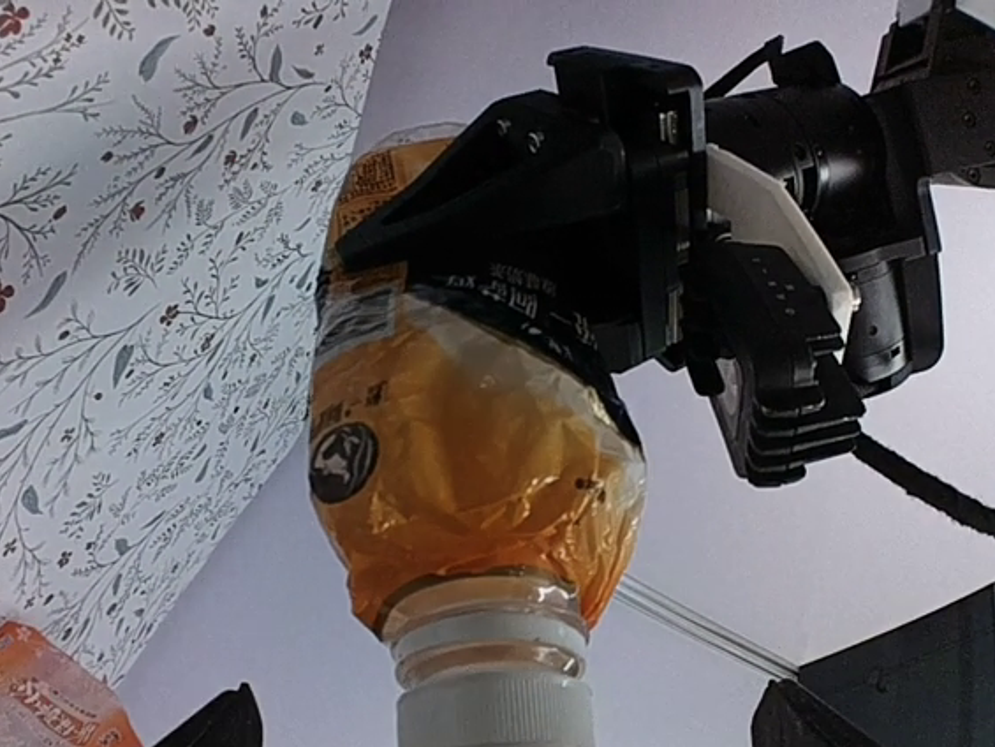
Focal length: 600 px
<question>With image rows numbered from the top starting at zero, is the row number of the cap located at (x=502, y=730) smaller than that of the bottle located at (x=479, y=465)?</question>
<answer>no</answer>
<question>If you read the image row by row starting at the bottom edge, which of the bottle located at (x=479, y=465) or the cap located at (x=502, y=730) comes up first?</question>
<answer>the cap</answer>
